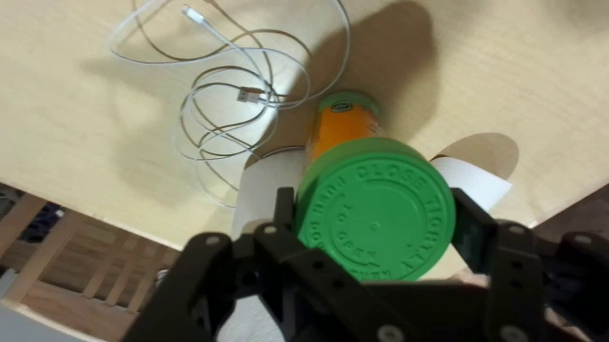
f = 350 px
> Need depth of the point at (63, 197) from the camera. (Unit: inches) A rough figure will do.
23
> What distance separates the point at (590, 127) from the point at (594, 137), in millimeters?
19
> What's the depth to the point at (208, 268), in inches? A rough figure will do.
4
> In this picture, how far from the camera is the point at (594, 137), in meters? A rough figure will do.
0.43
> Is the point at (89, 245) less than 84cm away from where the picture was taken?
no
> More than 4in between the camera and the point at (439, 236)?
yes
